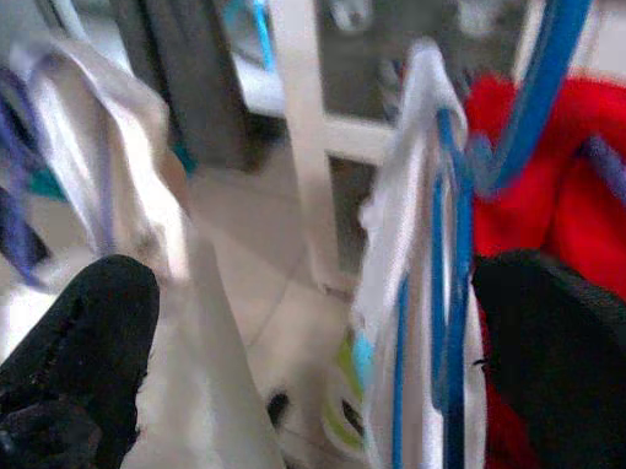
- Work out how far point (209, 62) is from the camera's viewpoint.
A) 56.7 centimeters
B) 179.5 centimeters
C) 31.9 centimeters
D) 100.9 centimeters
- D
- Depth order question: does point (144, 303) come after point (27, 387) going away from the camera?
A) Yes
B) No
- A
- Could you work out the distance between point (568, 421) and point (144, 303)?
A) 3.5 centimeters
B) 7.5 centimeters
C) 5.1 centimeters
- B
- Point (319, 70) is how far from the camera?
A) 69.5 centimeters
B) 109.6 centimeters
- A
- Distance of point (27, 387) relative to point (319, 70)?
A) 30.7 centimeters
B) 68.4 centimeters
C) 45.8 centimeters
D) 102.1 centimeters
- B
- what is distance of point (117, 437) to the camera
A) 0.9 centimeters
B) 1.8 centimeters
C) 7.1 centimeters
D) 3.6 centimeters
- C
